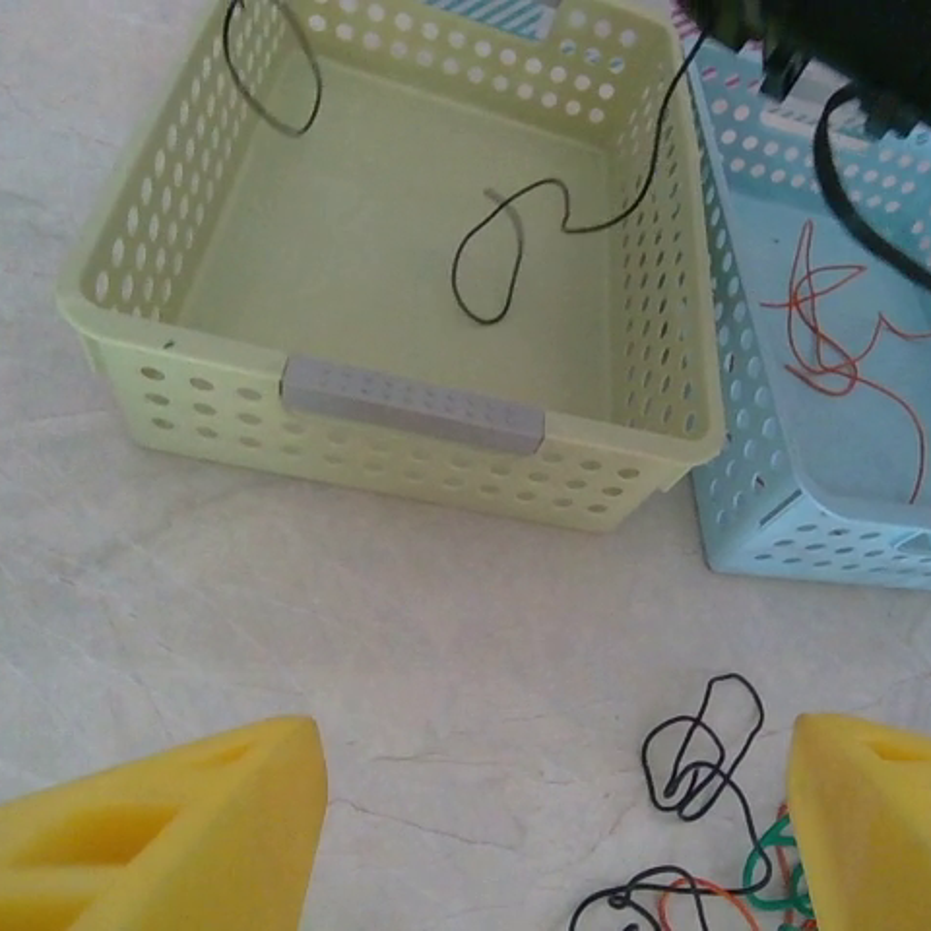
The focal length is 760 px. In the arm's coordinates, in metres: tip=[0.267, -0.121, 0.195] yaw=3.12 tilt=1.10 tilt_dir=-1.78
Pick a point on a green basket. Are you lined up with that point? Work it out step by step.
Green basket: at (406, 410)
Where the gripper would land, going straight down: (353, 899)
Error right in the picture ≈ -0.014 m, ignoring height (the point only appears right of the landing spot because of the viewpoint)
Error up in the picture ≈ 0.120 m
Picture right, in the arm's axes = (cos(yaw), sin(yaw)) = (cos(3.12), sin(3.12)) = (-1.000, 0.022)
Picture up, in the arm's axes = (-sin(yaw), cos(yaw)) = (-0.022, -1.000)
Move = error right × picture right + error up × picture up = -0.014 × (-1.000, 0.022) + 0.120 × (-0.022, -1.000) = (0.011, -0.120) m
Goal = tip + move = (0.267, -0.121) + (0.011, -0.120) = (0.278, -0.241) m
Distance to move = √(0.011² + (-0.120)²) = 0.121 m
Lined up (within 0.02 m)? 0.121 ≥ 0.02, so no
